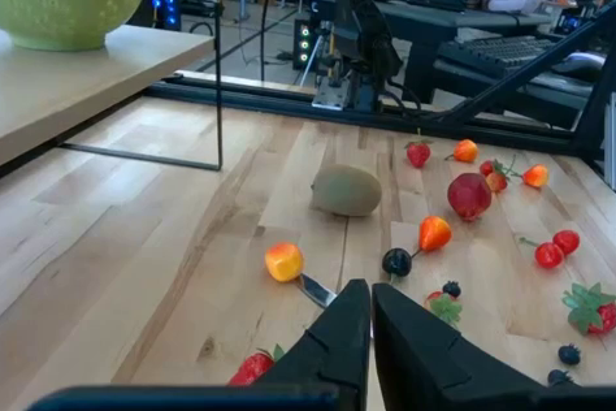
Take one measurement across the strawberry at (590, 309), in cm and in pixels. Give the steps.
Physical size: about 3.3 cm
Edges: (590, 289), (592, 332)
Size in the image = sqrt((592 - 590)^2 + (332 - 289)^2) = 43 px
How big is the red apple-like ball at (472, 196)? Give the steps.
Physical size: about 4.8 cm
Edges: (456, 178), (484, 211)
Size in the image = sqrt((484 - 456)^2 + (211 - 178)^2) = 43 px
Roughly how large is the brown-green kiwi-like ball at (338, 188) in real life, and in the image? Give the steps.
Physical size: about 7.1 cm
Edges: (313, 182), (380, 199)
Size in the image = sqrt((380 - 313)^2 + (199 - 182)^2) = 69 px
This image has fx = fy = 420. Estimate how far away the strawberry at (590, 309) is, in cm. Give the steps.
Distance = focal length * physical size / size in the image = 420 * 3.3 / 43 = 32.2 cm
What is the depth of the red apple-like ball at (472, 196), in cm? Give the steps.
Distance = focal length * physical size / size in the image = 420 * 4.8 / 43 = 46.9 cm
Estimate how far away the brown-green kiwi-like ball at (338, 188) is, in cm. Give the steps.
Distance = focal length * physical size / size in the image = 420 * 7.1 / 69 = 43.2 cm
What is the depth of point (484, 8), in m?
1.121
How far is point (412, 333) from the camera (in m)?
0.076
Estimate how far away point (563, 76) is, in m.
0.841
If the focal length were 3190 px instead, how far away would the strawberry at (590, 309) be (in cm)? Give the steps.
Distance = focal length * physical size / size in the image = 3190 * 3.3 / 43 = 244.8 cm
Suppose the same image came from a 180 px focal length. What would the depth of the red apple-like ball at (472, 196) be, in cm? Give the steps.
Distance = focal length * physical size / size in the image = 180 * 4.8 / 43 = 20.1 cm
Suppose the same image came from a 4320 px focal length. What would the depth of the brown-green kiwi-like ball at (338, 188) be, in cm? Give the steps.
Distance = focal length * physical size / size in the image = 4320 * 7.1 / 69 = 444.5 cm
